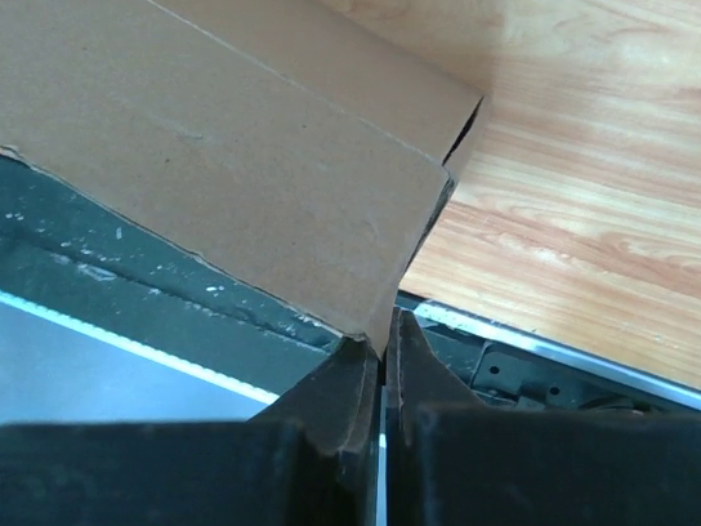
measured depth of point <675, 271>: 30.6 cm
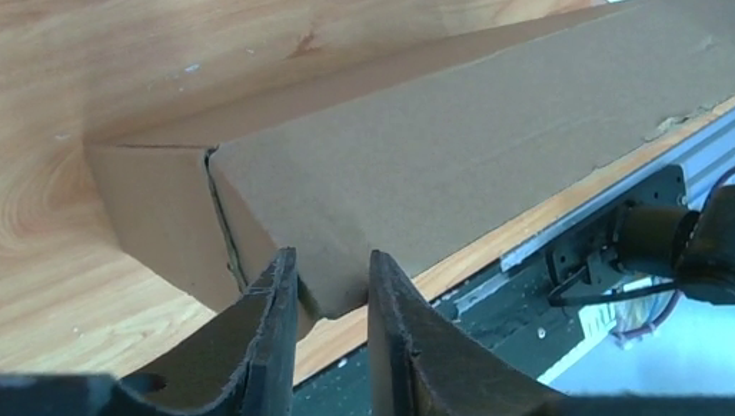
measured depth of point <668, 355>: 65.5 cm
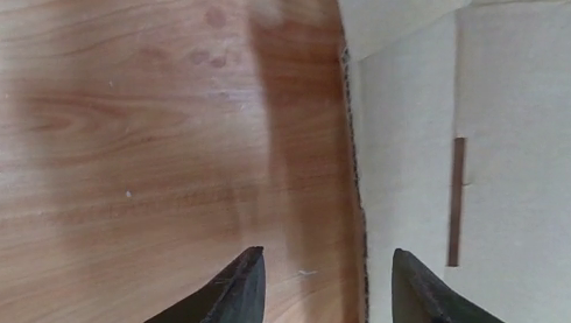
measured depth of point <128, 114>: 13.5 cm
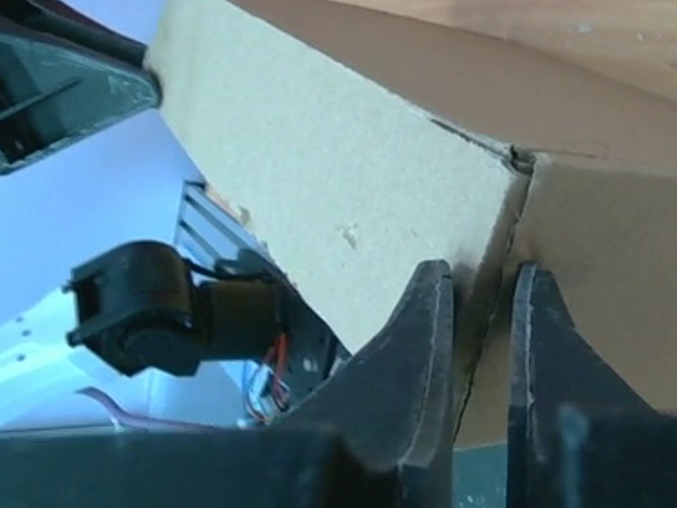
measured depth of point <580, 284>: 14.4 cm
